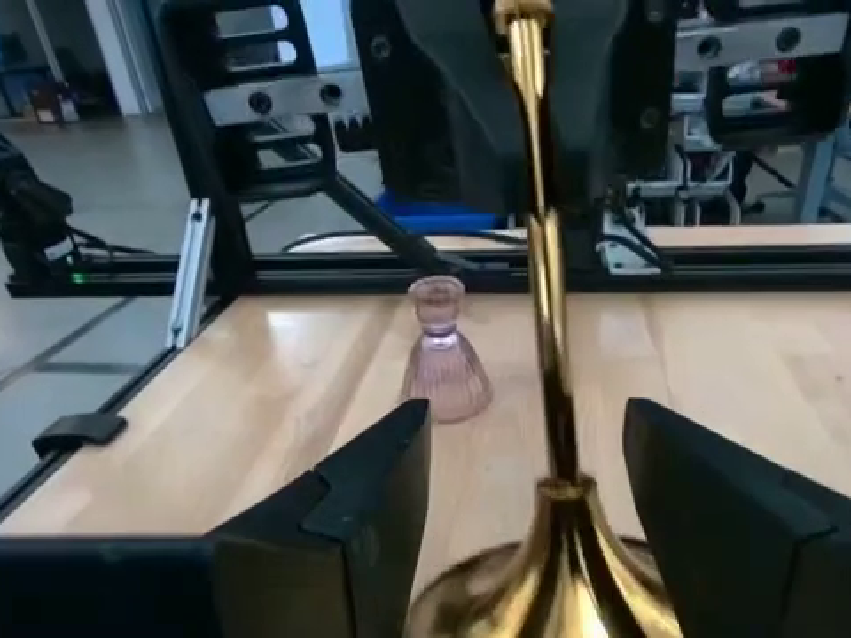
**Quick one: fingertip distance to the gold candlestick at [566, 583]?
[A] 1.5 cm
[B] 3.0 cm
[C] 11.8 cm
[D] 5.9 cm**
B

